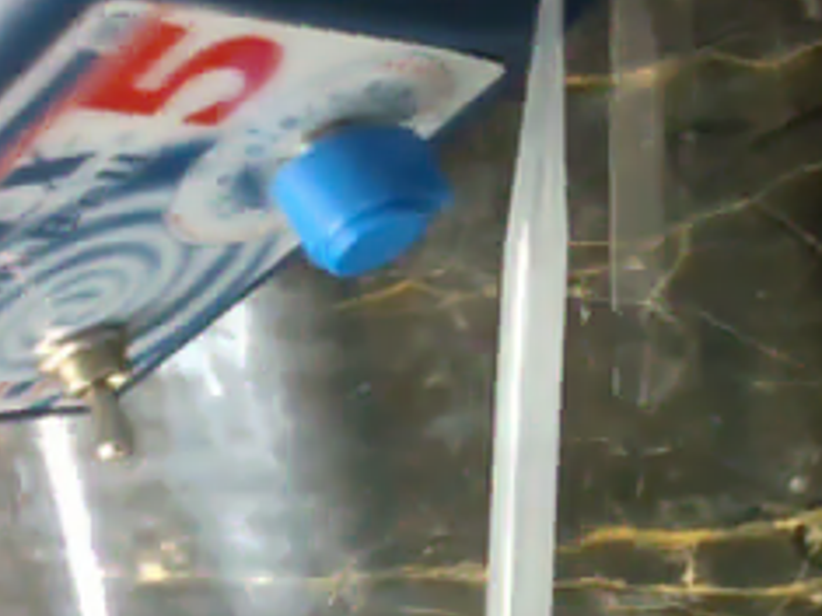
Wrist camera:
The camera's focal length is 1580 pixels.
10mm of clearance, enough for the small blue knob at x=358, y=190? True or false? Answer: false
